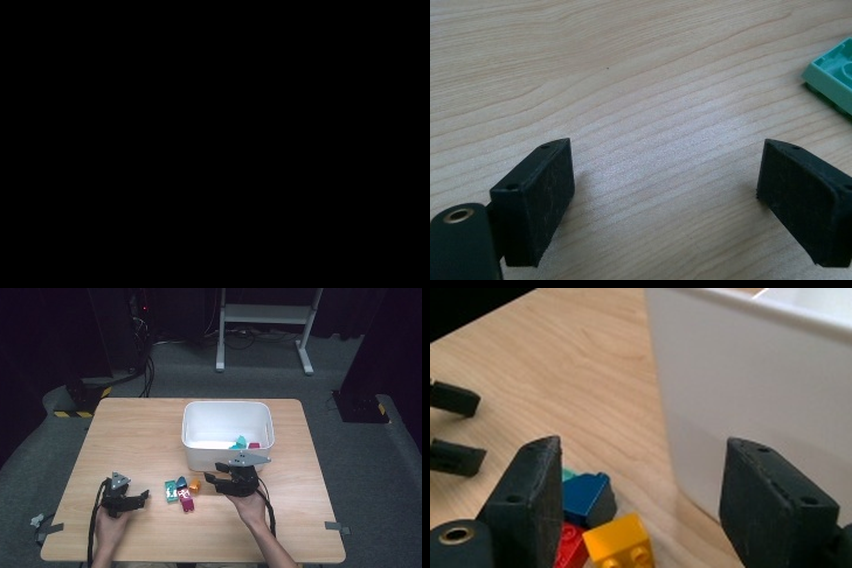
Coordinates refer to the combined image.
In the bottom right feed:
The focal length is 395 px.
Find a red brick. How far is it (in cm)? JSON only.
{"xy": [568, 554], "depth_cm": 21.8}
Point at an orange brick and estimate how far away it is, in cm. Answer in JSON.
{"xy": [619, 552], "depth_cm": 19.9}
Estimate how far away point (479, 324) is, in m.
0.49
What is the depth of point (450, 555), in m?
0.06
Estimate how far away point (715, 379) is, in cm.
14.9
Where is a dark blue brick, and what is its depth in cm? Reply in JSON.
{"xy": [588, 498], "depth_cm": 22.6}
